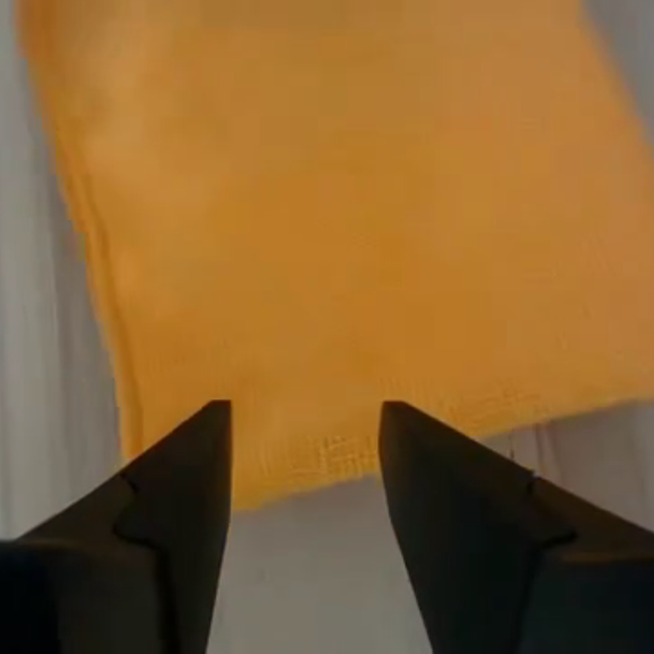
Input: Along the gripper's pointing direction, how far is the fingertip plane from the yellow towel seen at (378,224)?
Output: around 0.06m
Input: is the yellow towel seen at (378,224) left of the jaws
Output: no
